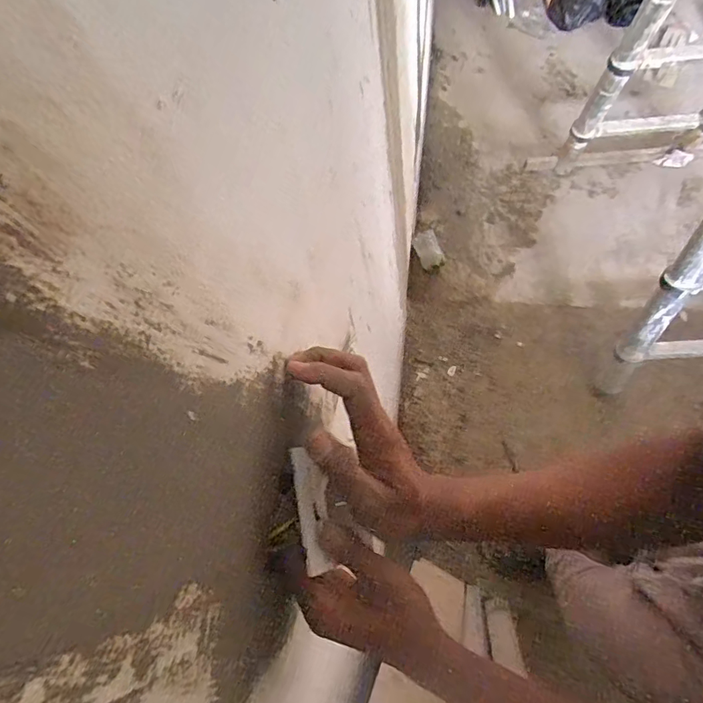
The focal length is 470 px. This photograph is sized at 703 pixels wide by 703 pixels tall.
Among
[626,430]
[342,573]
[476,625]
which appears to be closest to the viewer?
[342,573]

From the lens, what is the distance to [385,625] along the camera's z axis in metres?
0.322

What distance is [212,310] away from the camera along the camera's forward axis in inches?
8.42

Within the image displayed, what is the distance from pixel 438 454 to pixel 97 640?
54.50 inches

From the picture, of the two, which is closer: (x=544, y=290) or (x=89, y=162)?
(x=89, y=162)

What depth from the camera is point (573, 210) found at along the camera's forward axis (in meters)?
1.766

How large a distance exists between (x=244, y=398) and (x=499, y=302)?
1517 millimetres

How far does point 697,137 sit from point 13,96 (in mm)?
2016

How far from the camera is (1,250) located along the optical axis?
0.362 ft

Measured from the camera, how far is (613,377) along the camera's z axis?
4.715 feet

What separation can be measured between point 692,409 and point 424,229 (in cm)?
101.6

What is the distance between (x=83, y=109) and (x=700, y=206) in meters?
2.082

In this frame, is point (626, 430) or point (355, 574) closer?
point (355, 574)

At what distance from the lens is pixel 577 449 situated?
1414 millimetres

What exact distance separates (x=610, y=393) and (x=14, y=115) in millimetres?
1599

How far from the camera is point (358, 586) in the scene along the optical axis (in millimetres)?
322

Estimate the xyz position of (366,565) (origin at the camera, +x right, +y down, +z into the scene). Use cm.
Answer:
(1.1, 14.8, 32.5)

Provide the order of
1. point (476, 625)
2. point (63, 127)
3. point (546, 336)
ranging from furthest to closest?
point (546, 336) > point (476, 625) > point (63, 127)

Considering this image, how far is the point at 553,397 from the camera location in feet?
4.846

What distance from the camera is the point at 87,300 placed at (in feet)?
0.454

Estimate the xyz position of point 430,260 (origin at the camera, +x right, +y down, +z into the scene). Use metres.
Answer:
(0.284, -0.325, 1.678)

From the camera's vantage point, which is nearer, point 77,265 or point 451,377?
point 77,265

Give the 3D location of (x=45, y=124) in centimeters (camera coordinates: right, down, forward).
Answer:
(-7.6, -5.6, 11.9)
